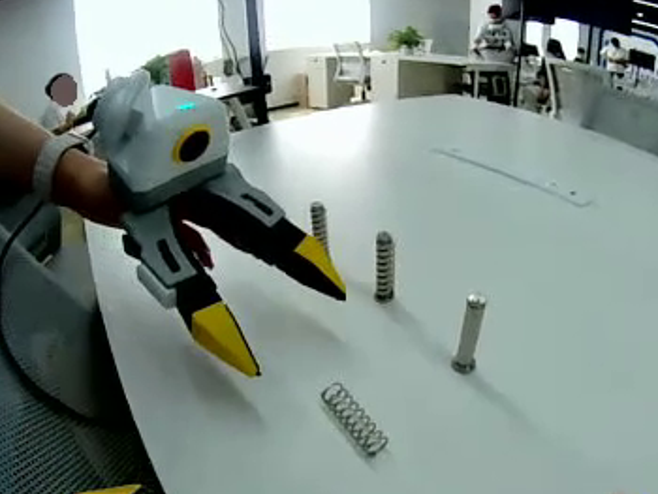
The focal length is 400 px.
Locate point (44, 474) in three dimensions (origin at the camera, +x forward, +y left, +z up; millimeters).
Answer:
(160, 171, -121)

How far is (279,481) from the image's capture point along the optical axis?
0.628ft

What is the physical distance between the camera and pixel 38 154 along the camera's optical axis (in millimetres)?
261

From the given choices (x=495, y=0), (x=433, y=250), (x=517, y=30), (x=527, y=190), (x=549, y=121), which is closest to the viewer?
(x=433, y=250)

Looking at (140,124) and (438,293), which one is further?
(438,293)

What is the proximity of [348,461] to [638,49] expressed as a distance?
5822 millimetres

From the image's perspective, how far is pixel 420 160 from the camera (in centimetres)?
63.8

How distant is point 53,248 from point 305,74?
162.86 inches

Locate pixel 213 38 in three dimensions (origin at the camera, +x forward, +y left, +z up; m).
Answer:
(3.935, 1.320, 2.384)

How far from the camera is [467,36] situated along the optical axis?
17.470 ft

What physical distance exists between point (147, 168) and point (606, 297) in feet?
1.259

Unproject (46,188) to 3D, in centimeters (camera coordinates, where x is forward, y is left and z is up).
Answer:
(26.7, 23.2, 5.8)

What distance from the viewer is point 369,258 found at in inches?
15.10

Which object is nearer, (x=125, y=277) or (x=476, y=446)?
(x=476, y=446)

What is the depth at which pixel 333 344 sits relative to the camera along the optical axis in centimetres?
28.5

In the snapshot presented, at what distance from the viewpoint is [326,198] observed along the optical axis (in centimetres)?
51.7

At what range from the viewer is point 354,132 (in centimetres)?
81.8

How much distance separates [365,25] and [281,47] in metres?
1.184

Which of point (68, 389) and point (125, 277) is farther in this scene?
point (125, 277)

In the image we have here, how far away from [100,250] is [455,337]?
0.435 metres

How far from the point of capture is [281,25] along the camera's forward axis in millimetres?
4338

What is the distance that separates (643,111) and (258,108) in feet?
3.605

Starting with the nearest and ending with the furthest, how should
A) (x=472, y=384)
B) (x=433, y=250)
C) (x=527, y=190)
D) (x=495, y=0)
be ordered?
1. (x=472, y=384)
2. (x=433, y=250)
3. (x=527, y=190)
4. (x=495, y=0)
